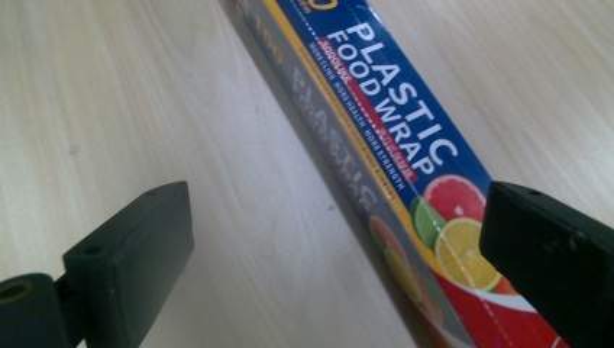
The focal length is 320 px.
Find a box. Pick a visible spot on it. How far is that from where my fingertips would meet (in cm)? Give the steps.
Where the fingertips would meet: at (331, 192), depth ~ 11.2 cm
Box: at (411, 176), depth ~ 14.2 cm
Ahead = object depth - fingertip depth = 14.2 - 11.2 = 3.0 cm
Right of the fingertips ~ 3.9 cm
Down from the fingertips ~ -0.5 cm
Total distance = sqrt(ahead**2 + right**2 + down**2) = sqrt(3.0**2 + 3.9**2 + (-0.5)**2) = 4.9 cm
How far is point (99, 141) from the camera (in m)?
0.192
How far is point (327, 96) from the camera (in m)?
0.154
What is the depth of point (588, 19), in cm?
23.6
